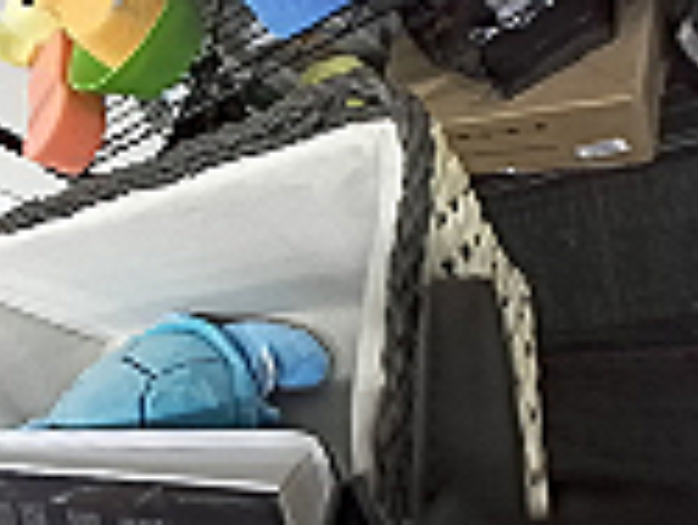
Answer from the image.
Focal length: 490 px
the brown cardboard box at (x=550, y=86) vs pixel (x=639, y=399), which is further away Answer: Pixel (x=639, y=399).
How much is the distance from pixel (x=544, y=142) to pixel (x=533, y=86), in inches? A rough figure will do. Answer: Approximately 3 inches.
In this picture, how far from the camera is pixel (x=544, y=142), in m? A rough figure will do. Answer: Approximately 0.64 metres.
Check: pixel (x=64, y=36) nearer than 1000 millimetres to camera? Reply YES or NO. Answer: YES.
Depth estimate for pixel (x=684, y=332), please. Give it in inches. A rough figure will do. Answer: Approximately 29 inches.
